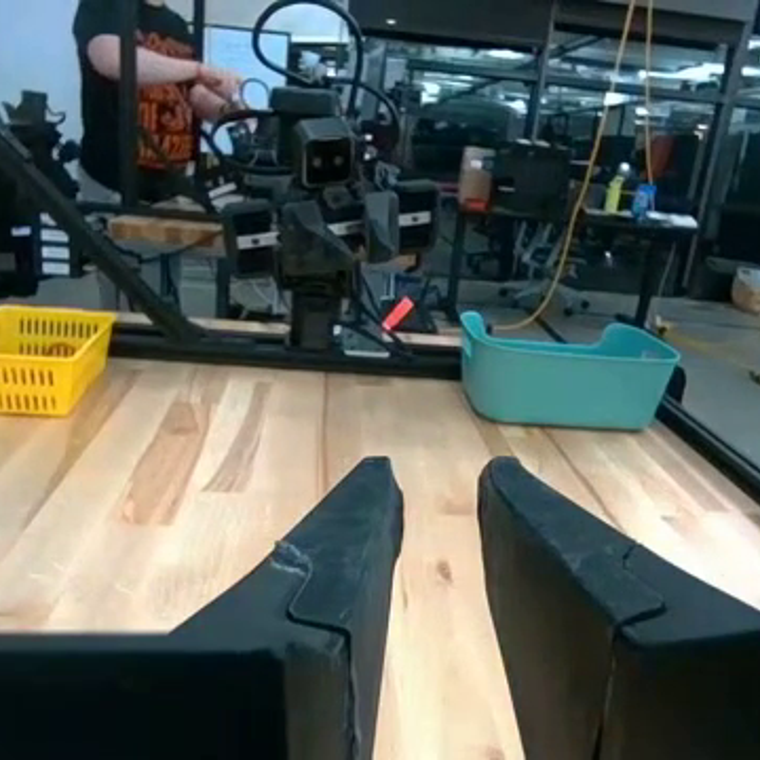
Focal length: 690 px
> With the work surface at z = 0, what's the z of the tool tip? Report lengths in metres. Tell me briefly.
I'd estimate 0.195 metres.
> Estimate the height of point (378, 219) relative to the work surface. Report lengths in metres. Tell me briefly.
Its height is 0.184 metres.
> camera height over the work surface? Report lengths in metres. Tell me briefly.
It's 0.247 metres up.
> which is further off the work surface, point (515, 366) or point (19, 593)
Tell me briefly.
Point (515, 366) is higher.
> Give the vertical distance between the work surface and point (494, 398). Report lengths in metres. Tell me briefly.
Its height is 0.023 metres.
